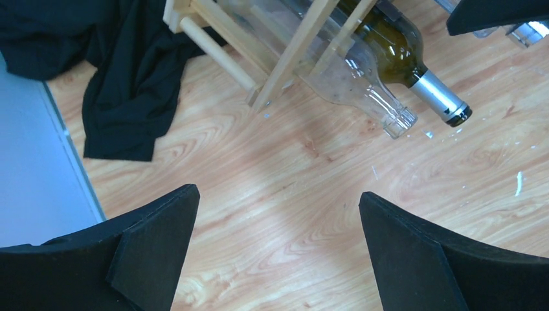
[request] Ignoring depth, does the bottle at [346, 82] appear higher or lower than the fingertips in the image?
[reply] In the image, the bottle at [346, 82] appears higher than the fingertips.
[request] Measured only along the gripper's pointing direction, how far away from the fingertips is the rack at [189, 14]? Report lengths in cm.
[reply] Along where the gripper points, the separation between its tips and the rack at [189, 14] is 18.6 cm.
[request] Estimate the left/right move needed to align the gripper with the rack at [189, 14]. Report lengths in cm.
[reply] The side-to-side move that centers the gripper on the rack at [189, 14] is 8.7 cm to the left.
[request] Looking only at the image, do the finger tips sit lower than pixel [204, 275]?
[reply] No.
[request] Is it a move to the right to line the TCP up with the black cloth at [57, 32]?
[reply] no
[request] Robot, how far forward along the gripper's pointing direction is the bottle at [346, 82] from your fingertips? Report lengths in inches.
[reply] The forward distance from the fingertips along the gripper's axis to the bottle at [346, 82] is 5.2 in.
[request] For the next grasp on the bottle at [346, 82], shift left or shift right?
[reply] From the hand's current position, the bottle at [346, 82] is to the right.
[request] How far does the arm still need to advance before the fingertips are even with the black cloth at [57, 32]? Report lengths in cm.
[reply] The along-axis distance from the fingertips to the black cloth at [57, 32] works out to 26.1 cm.
